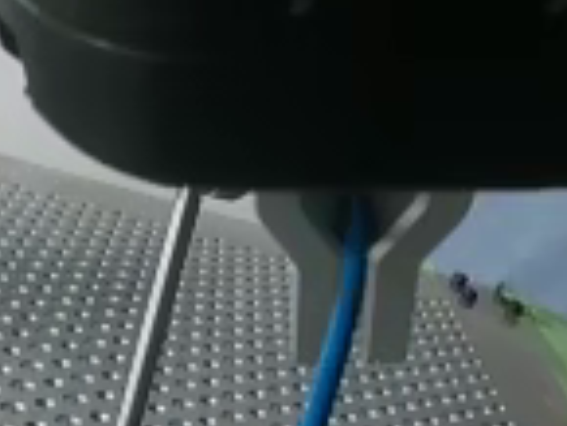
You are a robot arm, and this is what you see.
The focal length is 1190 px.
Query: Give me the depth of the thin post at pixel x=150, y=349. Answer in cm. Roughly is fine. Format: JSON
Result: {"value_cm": 36}
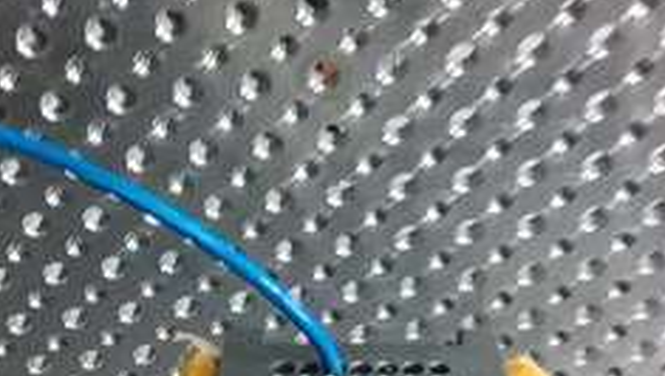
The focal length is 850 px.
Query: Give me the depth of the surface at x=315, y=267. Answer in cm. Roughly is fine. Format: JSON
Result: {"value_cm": 29}
